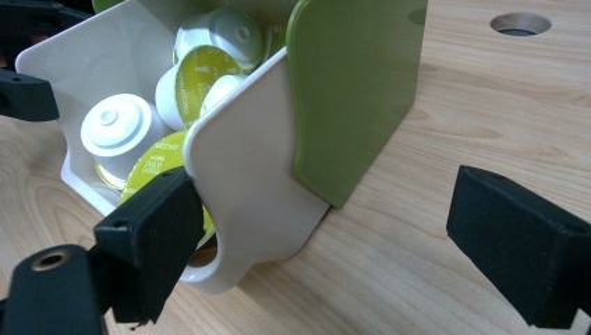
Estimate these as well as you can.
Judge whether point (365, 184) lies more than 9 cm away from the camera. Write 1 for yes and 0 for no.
1
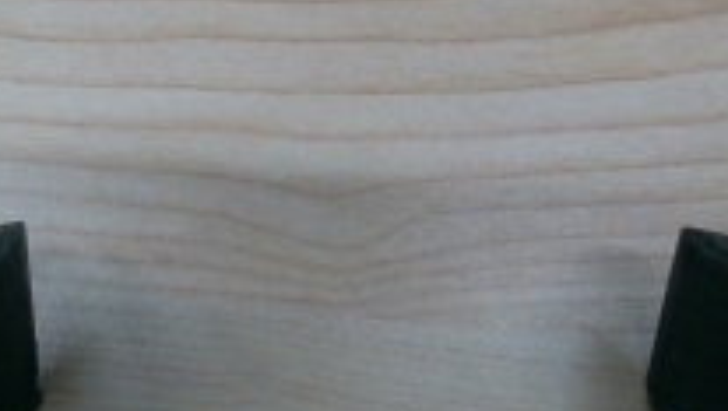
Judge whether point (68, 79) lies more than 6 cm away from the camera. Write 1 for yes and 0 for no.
1
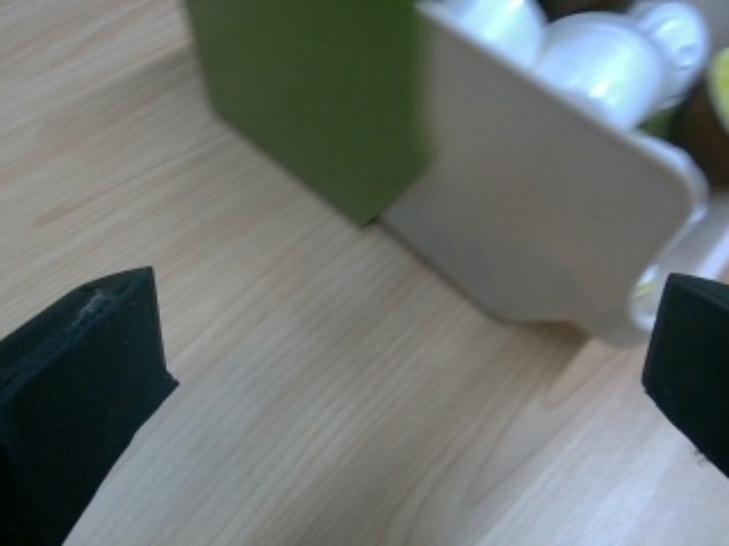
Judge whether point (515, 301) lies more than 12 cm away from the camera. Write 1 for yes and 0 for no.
1
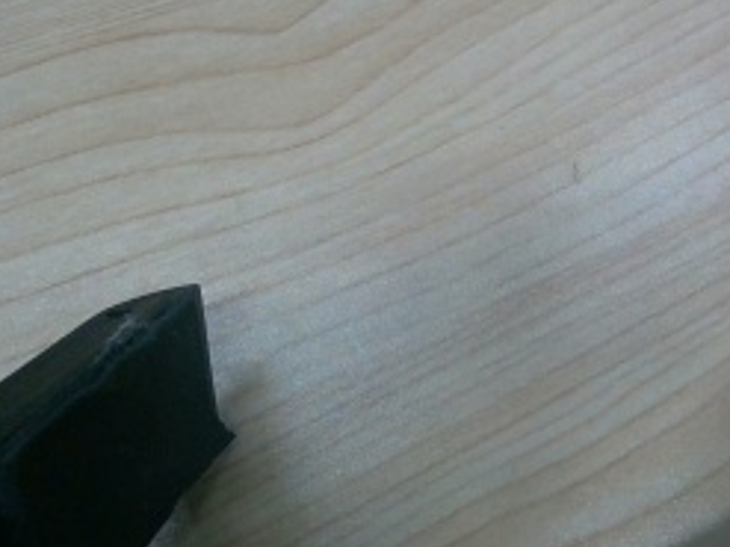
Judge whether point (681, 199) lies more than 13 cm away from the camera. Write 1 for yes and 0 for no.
0
